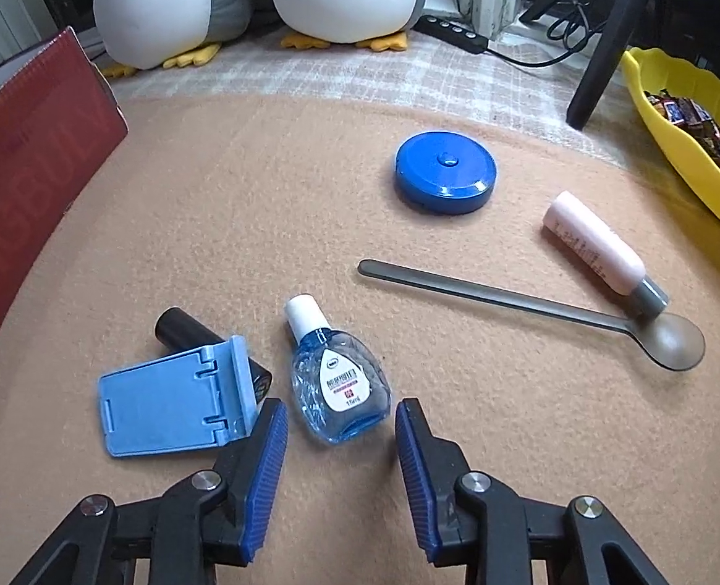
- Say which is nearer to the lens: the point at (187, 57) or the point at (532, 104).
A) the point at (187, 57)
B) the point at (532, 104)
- B) the point at (532, 104)
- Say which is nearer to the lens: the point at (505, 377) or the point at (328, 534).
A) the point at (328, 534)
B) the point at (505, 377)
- A) the point at (328, 534)
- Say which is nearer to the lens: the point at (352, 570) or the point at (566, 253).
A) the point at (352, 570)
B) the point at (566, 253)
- A) the point at (352, 570)
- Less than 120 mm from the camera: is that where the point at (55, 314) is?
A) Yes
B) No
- B) No
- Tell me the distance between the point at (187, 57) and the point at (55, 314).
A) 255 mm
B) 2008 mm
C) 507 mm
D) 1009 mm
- A) 255 mm
